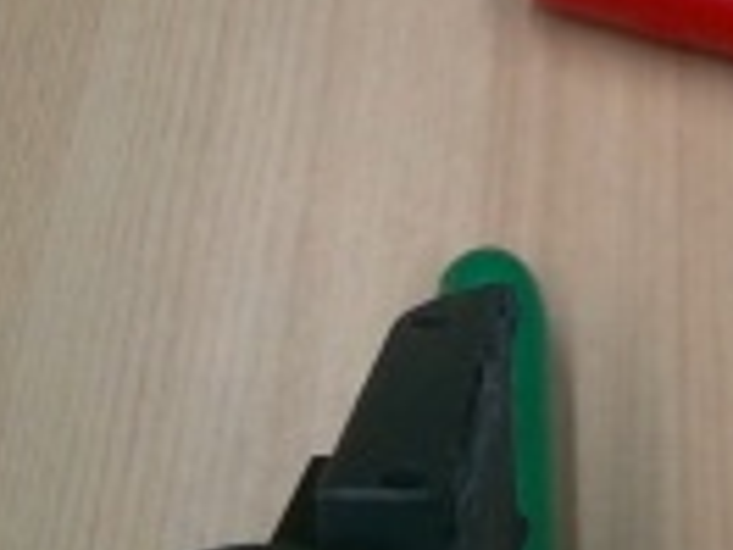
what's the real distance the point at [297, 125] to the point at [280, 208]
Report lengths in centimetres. 1.4
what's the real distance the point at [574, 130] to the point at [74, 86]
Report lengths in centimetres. 7.4
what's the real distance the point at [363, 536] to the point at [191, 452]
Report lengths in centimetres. 9.0
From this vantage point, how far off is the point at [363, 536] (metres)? 0.075
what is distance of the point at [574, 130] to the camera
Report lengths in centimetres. 17.5
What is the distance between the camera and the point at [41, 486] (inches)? 6.5
